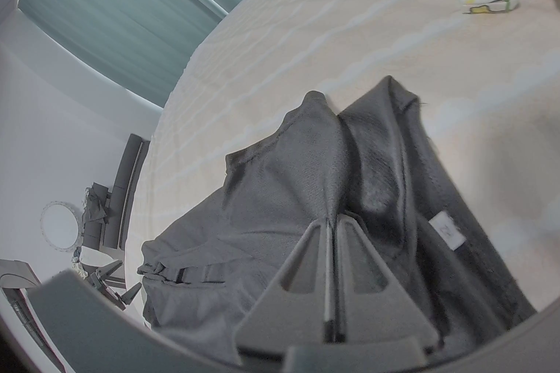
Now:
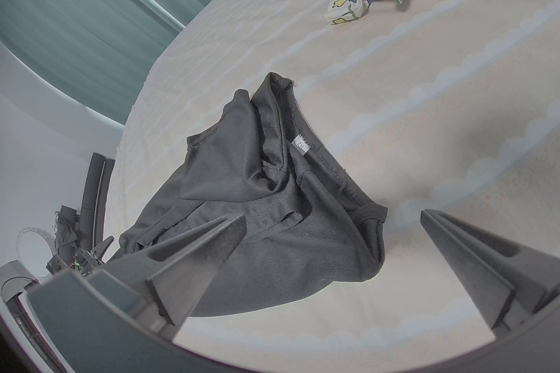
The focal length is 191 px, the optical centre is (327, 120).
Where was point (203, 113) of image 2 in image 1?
[249, 125]
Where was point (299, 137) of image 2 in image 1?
[444, 215]
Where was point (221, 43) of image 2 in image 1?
[273, 29]
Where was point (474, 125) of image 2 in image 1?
out of view
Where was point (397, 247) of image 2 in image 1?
out of view
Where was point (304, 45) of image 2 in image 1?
[424, 39]
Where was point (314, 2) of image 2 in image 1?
out of view
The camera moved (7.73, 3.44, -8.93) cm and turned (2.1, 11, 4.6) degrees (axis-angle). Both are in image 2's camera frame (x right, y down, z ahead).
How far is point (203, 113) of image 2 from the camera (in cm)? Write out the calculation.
In image 1: (249, 125)
Lens distortion: too large to triangulate
Estimated depth ≈ 29.8 cm
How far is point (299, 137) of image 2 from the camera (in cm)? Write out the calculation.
In image 1: (444, 215)
Lens distortion: too large to triangulate
Estimated depth ≈ 18.3 cm
